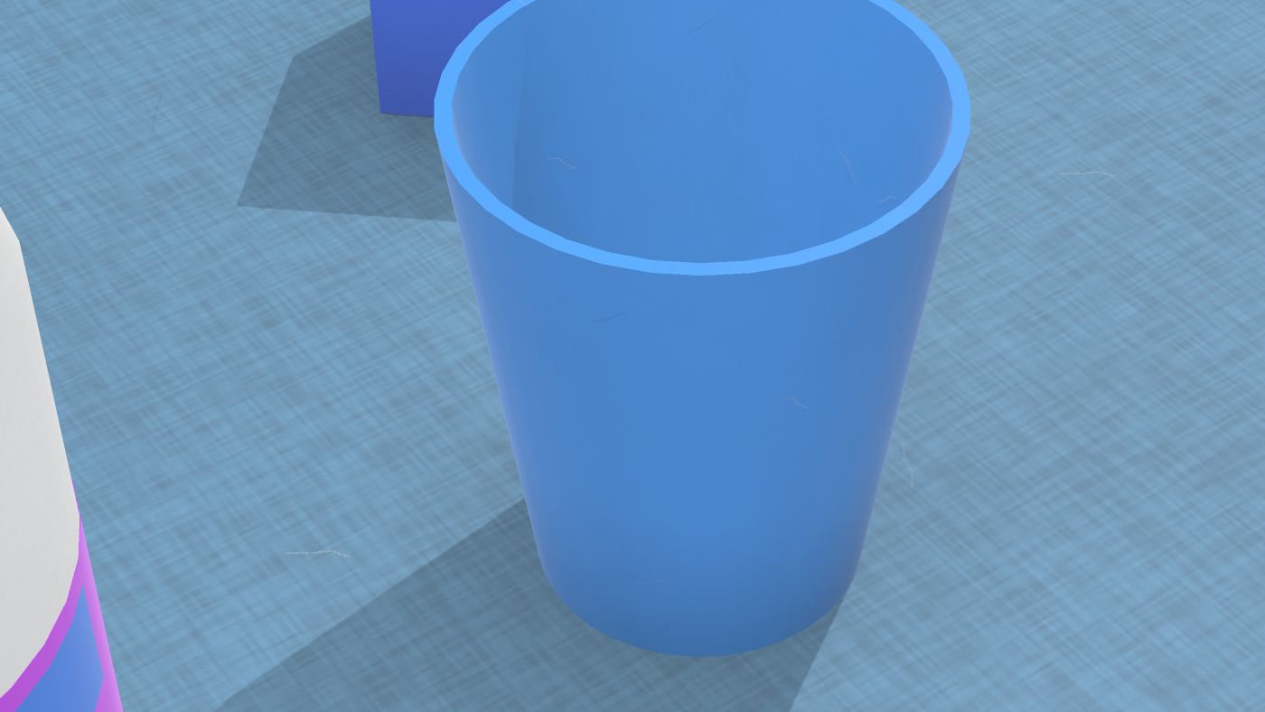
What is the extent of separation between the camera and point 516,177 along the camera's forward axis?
1.560 ft

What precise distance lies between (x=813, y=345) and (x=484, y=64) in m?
0.079

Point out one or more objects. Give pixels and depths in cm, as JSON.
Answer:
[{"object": "cup", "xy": [701, 375], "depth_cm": 42.6}]

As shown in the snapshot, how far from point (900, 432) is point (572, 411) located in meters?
0.108

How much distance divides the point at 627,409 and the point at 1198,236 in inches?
7.45

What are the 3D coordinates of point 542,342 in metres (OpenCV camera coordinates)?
(-0.015, -0.002, 0.435)

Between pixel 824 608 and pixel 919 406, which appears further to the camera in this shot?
pixel 919 406

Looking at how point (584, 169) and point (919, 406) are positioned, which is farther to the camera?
point (919, 406)

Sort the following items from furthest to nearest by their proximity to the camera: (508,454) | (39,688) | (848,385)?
(508,454) → (848,385) → (39,688)

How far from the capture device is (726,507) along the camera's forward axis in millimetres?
453

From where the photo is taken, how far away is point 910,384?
1.776 ft

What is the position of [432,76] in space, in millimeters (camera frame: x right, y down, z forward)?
(-45, -63, 601)

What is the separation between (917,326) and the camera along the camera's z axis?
0.455m

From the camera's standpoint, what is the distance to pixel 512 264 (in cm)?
42.5

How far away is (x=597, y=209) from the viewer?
49.5cm

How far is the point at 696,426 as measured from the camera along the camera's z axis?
436mm

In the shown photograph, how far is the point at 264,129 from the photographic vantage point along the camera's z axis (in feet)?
1.995

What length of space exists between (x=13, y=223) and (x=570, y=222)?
155 millimetres
